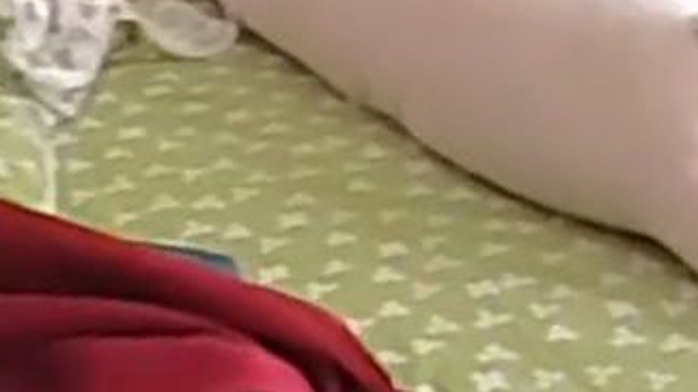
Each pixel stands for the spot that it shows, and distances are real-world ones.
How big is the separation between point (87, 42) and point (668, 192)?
598 millimetres

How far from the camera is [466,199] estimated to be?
4.782ft

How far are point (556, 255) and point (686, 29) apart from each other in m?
0.22

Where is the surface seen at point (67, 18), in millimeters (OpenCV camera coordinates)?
(-272, -173, 1595)

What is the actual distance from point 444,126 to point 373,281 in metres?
0.29

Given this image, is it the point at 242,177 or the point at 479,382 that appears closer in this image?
the point at 479,382

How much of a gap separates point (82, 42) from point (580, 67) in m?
0.50

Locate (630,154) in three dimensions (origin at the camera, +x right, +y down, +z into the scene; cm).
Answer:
(24.0, -3.6, 138.7)

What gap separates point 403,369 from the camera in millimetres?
1189

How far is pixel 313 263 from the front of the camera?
4.394 feet

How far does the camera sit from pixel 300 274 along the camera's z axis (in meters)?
1.32

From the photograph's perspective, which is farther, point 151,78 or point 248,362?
point 151,78

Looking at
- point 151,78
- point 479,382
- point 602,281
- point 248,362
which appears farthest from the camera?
point 151,78

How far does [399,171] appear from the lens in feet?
4.95

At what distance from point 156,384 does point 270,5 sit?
968 millimetres

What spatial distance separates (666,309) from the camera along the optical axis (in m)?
1.28

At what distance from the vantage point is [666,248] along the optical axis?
53.64 inches

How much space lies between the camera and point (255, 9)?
1.80m

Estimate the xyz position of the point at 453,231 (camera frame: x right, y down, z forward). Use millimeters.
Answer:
(90, 30, 1397)

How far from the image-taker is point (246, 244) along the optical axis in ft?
4.45

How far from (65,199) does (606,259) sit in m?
0.47

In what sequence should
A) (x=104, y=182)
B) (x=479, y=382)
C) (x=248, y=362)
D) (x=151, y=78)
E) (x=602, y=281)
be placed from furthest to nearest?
(x=151, y=78) > (x=104, y=182) > (x=602, y=281) > (x=479, y=382) > (x=248, y=362)
